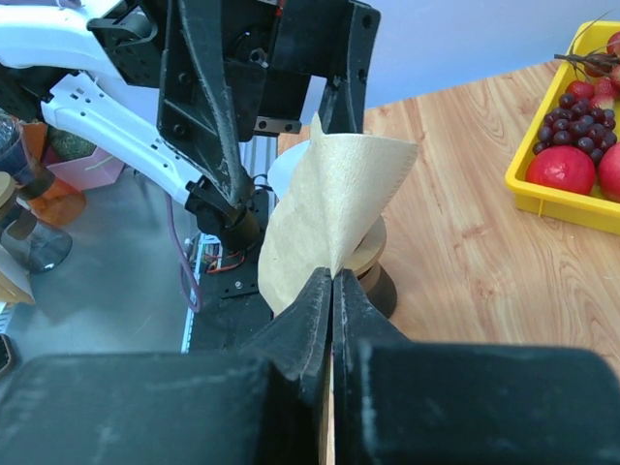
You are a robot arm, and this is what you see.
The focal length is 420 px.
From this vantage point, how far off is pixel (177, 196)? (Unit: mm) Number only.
548
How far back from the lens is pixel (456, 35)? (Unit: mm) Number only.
715
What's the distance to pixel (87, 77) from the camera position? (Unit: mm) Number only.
512
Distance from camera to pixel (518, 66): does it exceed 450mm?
Yes.
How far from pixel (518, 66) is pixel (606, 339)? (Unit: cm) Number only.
55.2
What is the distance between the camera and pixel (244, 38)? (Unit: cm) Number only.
24.1
